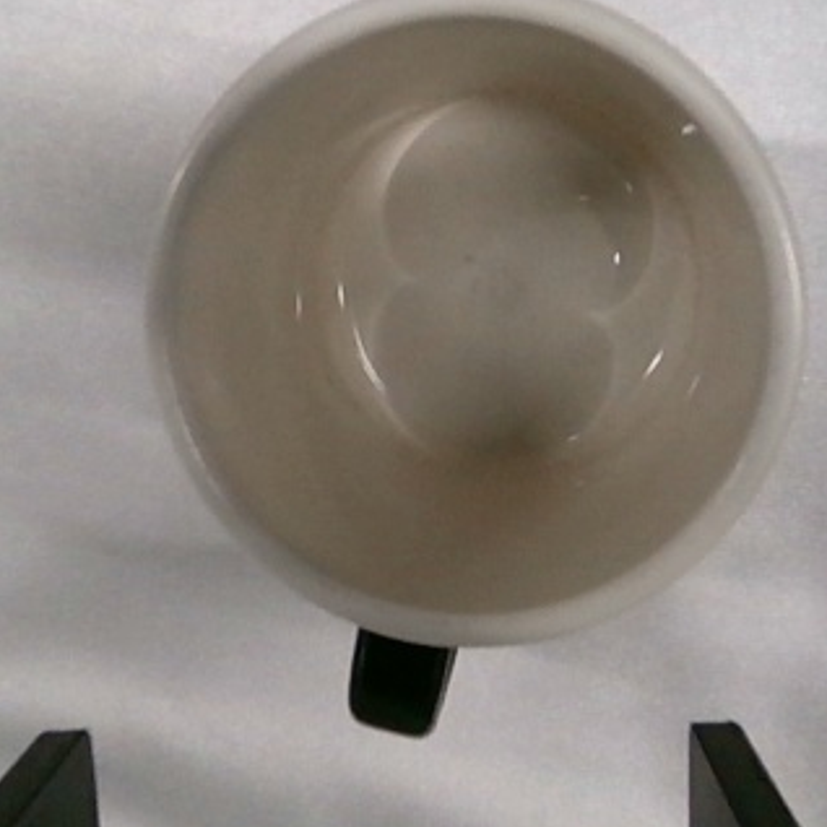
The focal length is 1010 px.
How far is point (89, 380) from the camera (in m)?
0.237
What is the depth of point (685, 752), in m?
0.229
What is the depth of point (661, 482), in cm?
21.5
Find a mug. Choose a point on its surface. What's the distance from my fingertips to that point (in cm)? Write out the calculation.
Where the fingertips would meet: pixel (394, 739), depth ≈ 16.4 cm
Mug: pixel (474, 289), depth ≈ 22.5 cm
Forward = object depth - fingertip depth = 22.5 - 16.4 = 6.1 cm
Right of the fingertips ≈ 1.4 cm
Down from the fingertips ≈ -7.8 cm
Straight-line distance = sqrt(forward^2 + right^2 + down^2) = sqrt(6.1^2 + 1.4^2 + (-7.8)^2) = 10.0 cm
